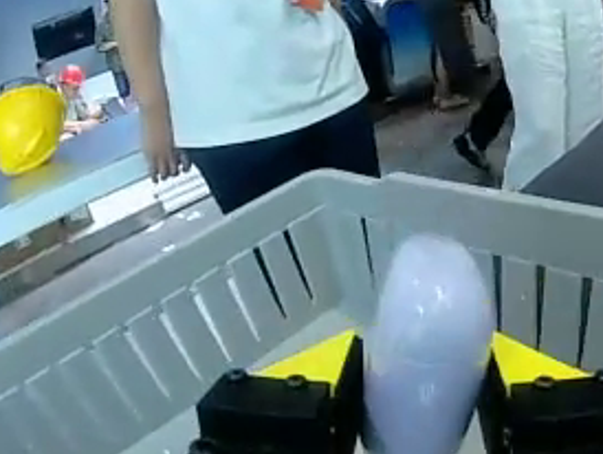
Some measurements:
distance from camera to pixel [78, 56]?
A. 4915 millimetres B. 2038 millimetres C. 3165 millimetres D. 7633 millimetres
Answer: A. 4915 millimetres
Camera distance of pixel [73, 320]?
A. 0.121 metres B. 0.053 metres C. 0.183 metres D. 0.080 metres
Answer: C. 0.183 metres
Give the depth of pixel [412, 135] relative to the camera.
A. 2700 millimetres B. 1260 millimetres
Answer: A. 2700 millimetres
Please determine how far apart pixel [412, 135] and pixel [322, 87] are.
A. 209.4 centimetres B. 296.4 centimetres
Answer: A. 209.4 centimetres
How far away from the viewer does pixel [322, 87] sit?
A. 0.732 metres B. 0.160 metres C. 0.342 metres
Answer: A. 0.732 metres
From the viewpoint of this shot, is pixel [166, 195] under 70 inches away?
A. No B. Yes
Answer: A. No
